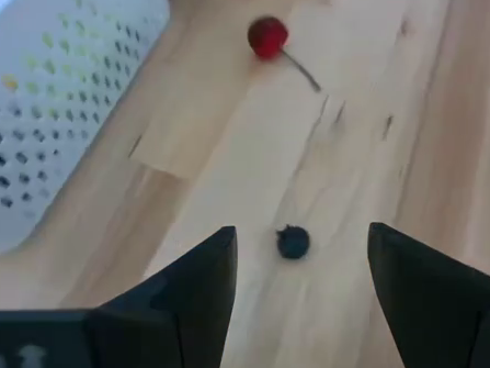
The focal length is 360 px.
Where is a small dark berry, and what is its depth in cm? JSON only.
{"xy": [293, 242], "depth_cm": 15.5}
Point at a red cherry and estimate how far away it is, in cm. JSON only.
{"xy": [266, 37], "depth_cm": 20.0}
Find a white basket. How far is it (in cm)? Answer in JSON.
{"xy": [18, 98], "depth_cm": 12.6}
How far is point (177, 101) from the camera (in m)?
0.202
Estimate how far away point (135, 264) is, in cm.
16.2
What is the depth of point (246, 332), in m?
0.150
